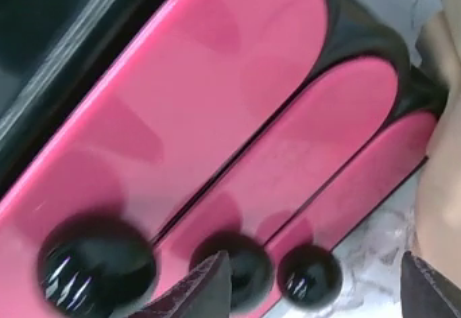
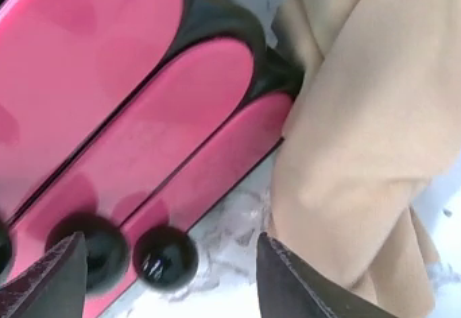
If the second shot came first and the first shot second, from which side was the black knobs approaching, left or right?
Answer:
left
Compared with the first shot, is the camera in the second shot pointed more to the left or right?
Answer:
right
